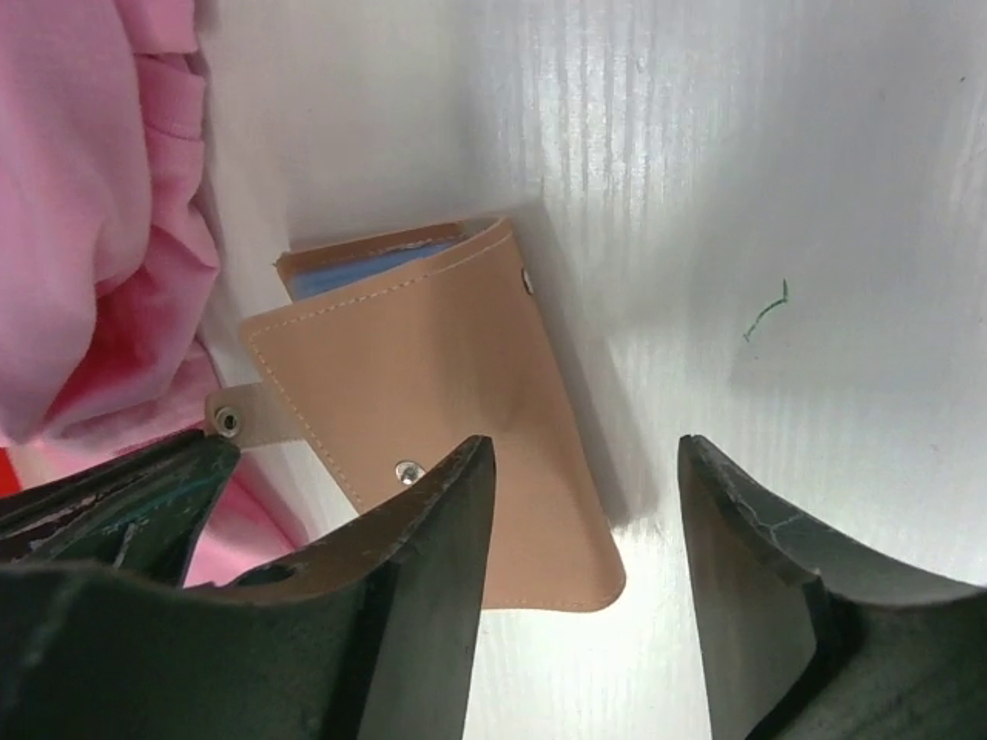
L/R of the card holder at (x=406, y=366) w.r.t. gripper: left
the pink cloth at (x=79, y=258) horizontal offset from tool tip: 11 centimeters left
